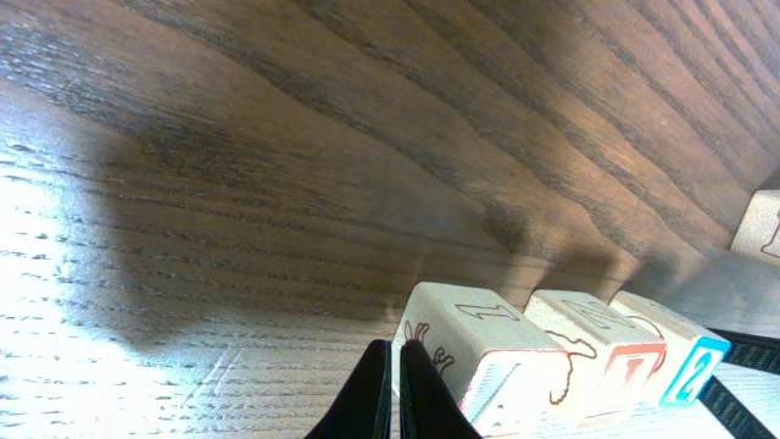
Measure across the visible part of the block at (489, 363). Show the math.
Actual size ≈ 4.2 cm
Edge pixels: (401, 320), (548, 393)
Apparent size = √((548 - 401)² + (393 - 320)²) = 164 px
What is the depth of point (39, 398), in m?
0.077
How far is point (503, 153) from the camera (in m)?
0.105
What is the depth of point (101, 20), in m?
0.061
